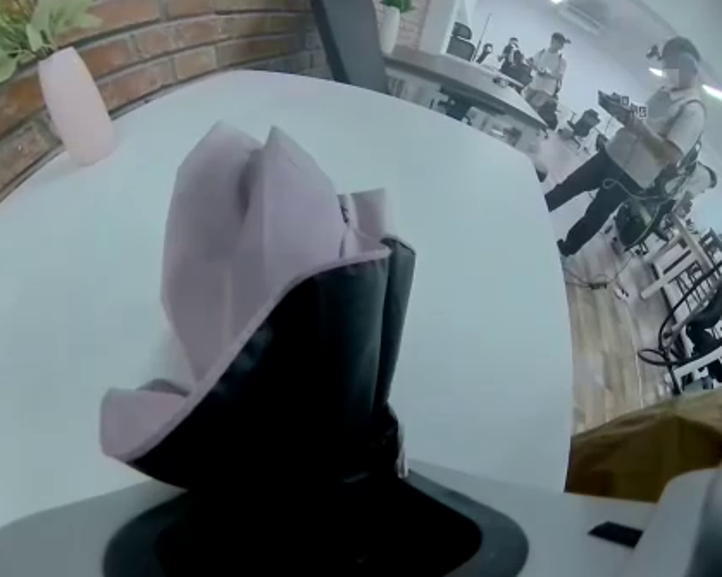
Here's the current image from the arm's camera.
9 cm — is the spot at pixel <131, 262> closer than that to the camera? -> nope
